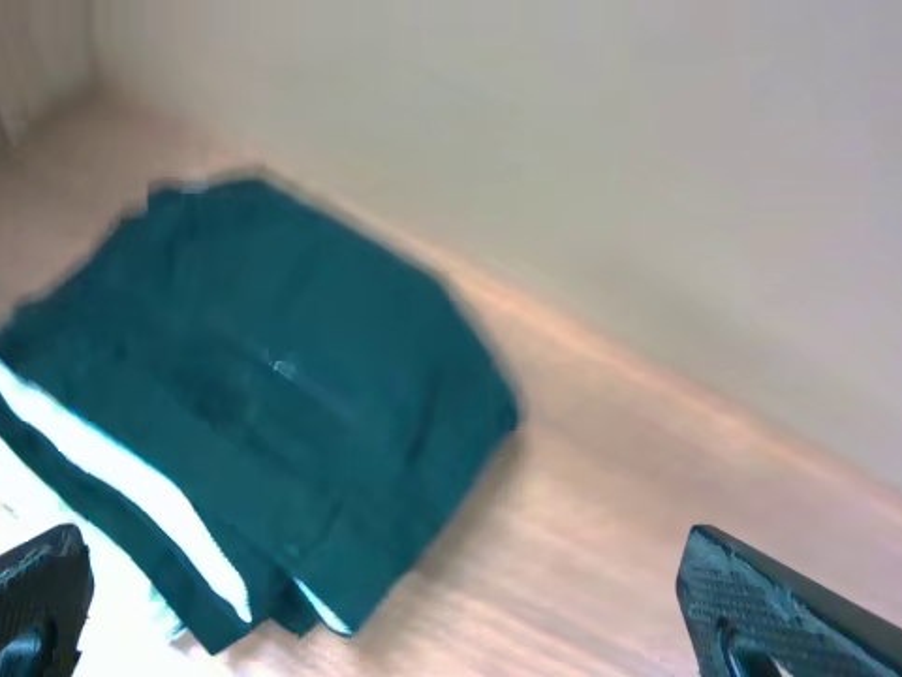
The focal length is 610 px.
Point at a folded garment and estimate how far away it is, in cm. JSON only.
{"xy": [260, 414], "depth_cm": 36.7}
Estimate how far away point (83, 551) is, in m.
0.09
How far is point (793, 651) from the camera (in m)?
0.07
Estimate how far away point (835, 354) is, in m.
0.42
